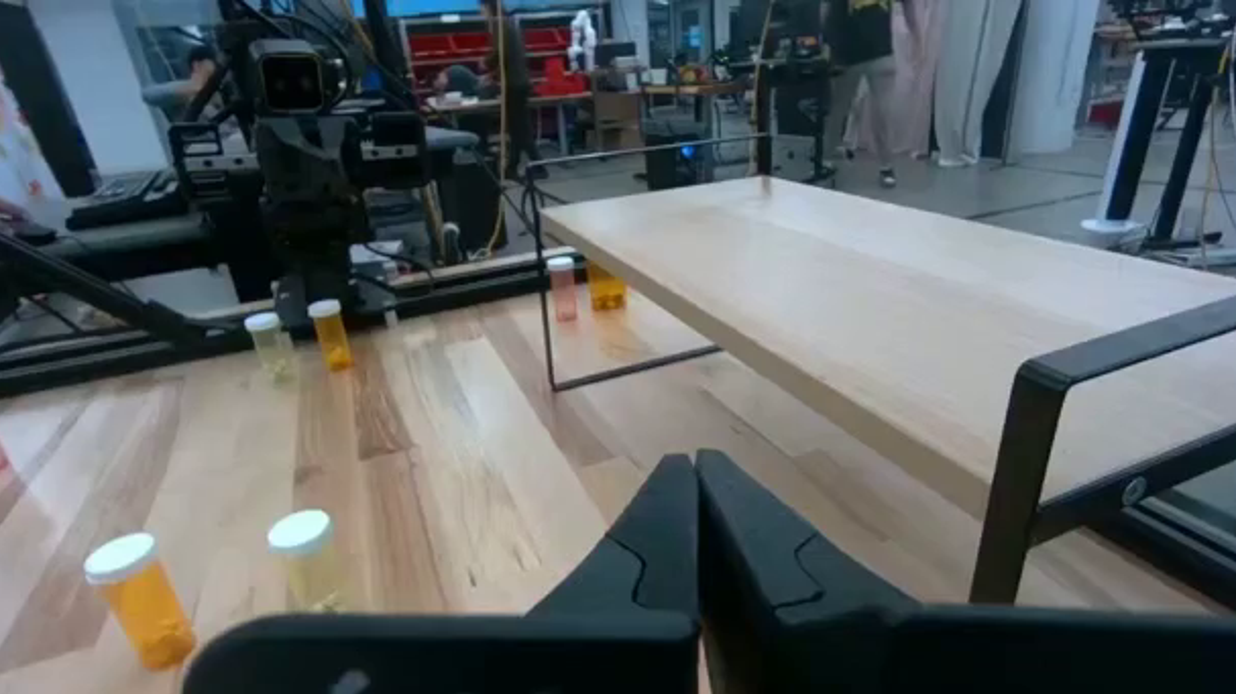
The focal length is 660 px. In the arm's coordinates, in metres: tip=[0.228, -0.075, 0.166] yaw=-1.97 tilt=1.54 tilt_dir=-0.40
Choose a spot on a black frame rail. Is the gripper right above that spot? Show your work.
Black frame rail: pixel (1025, 522)
Going straight down, the gripper lands: below the image
Error right in the image ~ 0.077 m
Error up in the image ~ 0.029 m
Image right, in the arm's axes = (cos(yaw), sin(yaw)) = (cos(-1.97), sin(-1.97)) = (-0.389, -0.921)
Image up, in the arm's axes = (-sin(yaw), cos(yaw)) = (0.921, -0.389)
Move = error right * image right + error up * image up = 0.077 * (-0.389, -0.921) + 0.029 * (0.921, -0.389) = (-0.003, -0.082) m
Goal = tip + move = (0.228, -0.075) + (-0.003, -0.082) = (0.225, -0.157) m
Length of the move = sqrt((-0.003)**2 + (-0.082)**2) = 0.082 m
Lined up (within 0.02 m)? 0.082 >= 0.02, so no
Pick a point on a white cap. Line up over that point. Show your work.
White cap: pixel (129, 552)
Going straight down, the gripper lands: below the image
Error right in the image ~ -0.242 m
Error up in the image ~ 0.145 m
Image right, in the arm's axes = (cos(yaw), sin(yaw)) = (cos(-1.97), sin(-1.97)) = (-0.389, -0.921)
Image up, in the arm's axes = (-sin(yaw), cos(yaw)) = (0.921, -0.389)
Move = error right * image right + error up * image up = -0.242 * (-0.389, -0.921) + 0.145 * (0.921, -0.389) = (0.228, 0.166) m
Goal = tip + move = (0.228, -0.075) + (0.228, 0.166) = (0.456, 0.091) m
Length of the move = sqrt(0.228**2 + 0.166**2) = 0.282 m
Lined up before the move (within 0.02 m)? 0.282 >= 0.02, so no
